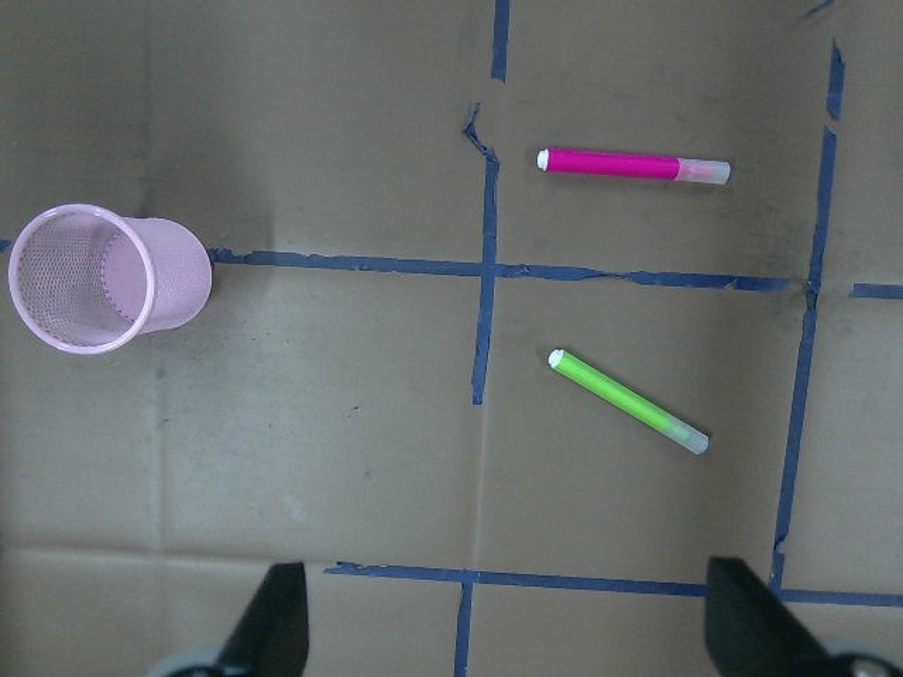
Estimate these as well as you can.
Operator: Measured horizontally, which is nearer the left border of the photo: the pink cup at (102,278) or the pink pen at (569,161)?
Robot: the pink cup
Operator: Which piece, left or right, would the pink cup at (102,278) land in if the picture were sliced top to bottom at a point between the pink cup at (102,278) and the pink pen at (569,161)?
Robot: left
